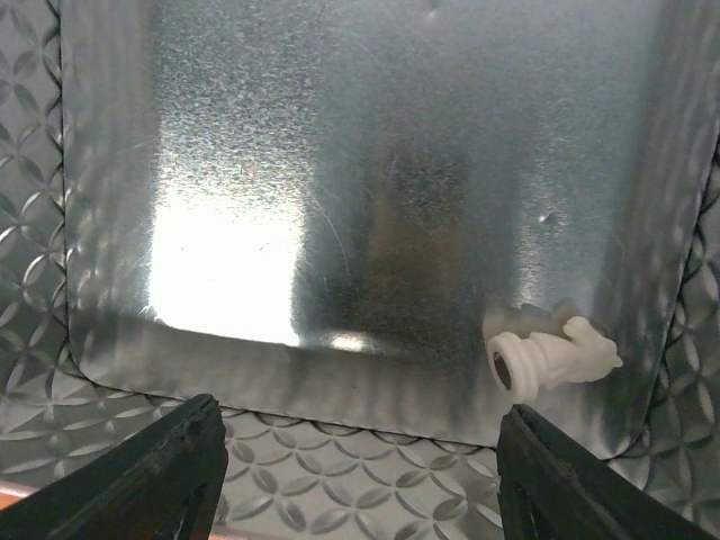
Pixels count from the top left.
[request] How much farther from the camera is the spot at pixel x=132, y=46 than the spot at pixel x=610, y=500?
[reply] My estimate is 61 millimeters.
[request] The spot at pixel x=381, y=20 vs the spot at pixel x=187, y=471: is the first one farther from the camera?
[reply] yep
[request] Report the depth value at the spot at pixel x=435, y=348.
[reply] Looks like 124 millimeters.
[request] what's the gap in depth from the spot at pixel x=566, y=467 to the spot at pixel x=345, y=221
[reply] Something like 57 millimeters.
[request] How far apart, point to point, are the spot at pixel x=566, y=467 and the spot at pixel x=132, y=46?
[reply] The distance is about 138 millimeters.
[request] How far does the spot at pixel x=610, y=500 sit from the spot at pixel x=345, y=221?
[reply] Roughly 85 millimeters in a straight line.
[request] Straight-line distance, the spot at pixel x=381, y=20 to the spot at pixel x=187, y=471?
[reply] Around 109 millimeters.
